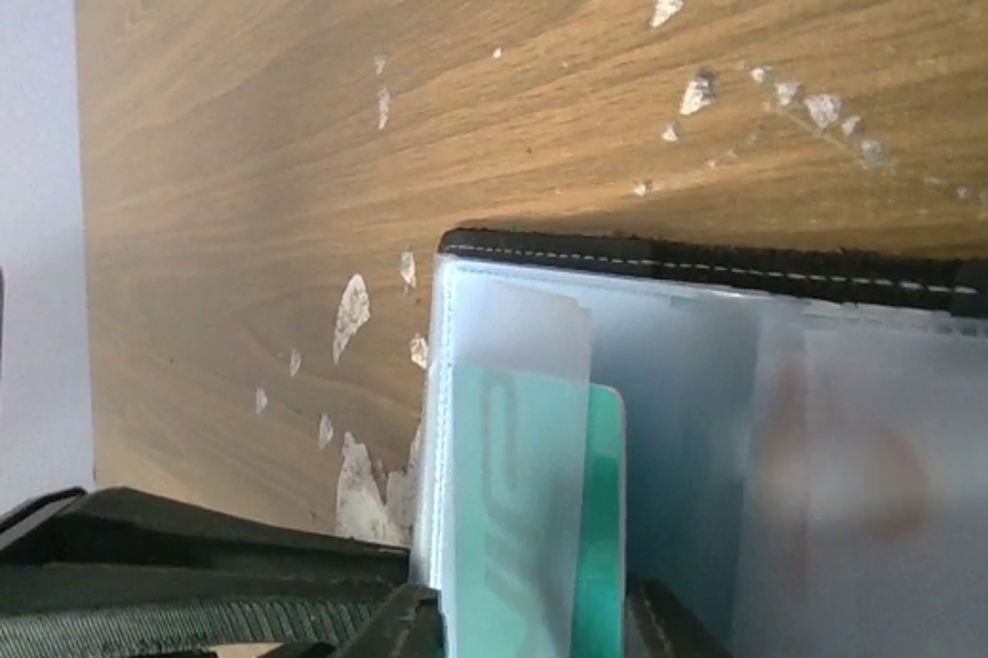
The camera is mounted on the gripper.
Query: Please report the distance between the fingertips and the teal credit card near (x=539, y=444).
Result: 2.5 centimeters
